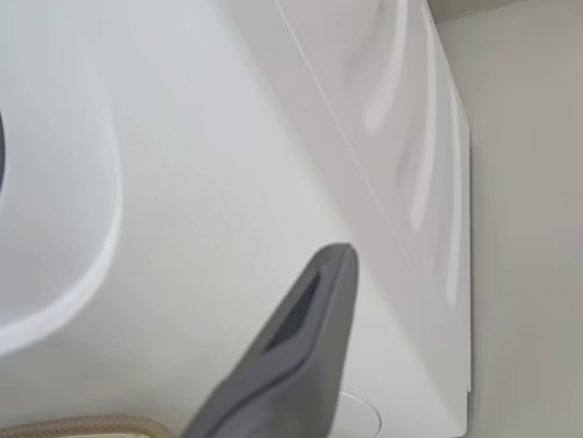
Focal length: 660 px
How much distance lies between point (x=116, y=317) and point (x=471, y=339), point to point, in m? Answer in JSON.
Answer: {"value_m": 0.286}
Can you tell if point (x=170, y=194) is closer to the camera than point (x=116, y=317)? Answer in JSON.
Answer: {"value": true}
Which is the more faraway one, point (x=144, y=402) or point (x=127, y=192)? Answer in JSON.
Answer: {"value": "point (x=144, y=402)"}
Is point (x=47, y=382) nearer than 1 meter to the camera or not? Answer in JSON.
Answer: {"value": true}
